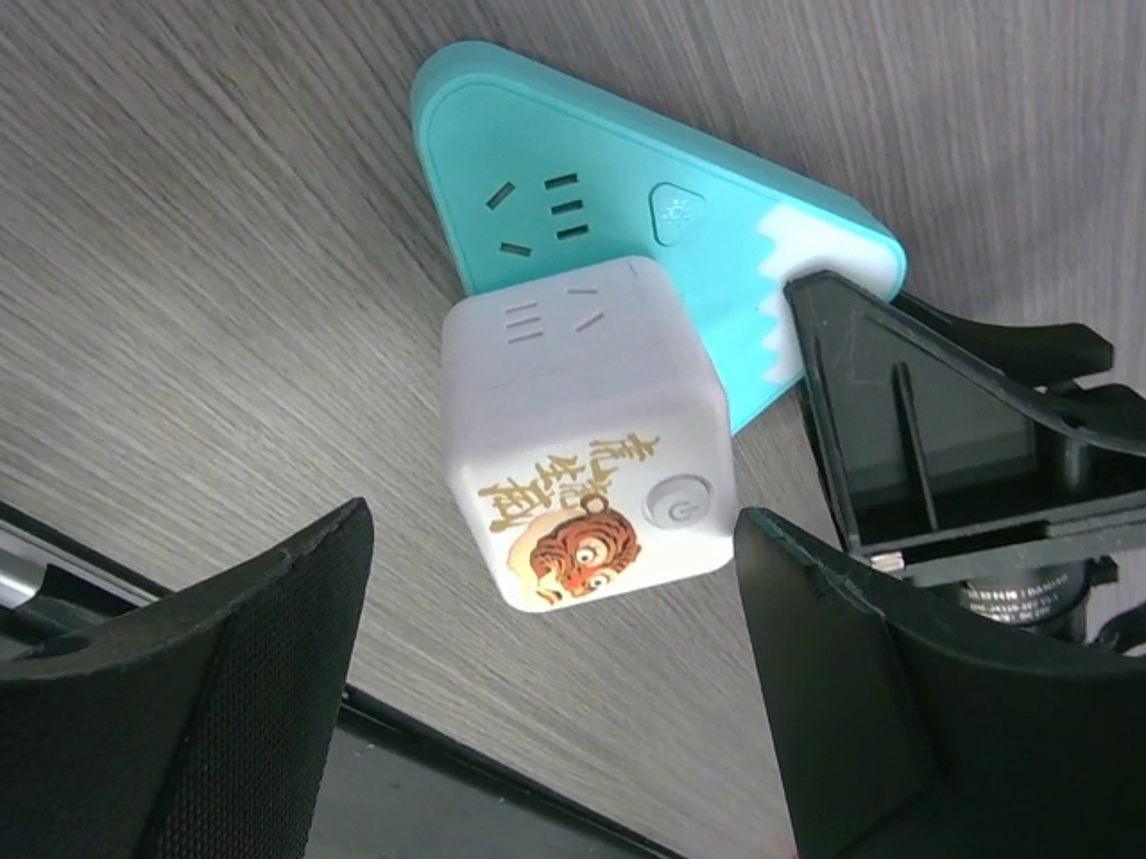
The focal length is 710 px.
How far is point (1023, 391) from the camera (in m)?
0.187
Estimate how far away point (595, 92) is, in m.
0.161
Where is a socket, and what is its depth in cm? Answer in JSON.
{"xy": [555, 178], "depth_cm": 15.7}
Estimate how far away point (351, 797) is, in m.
0.325
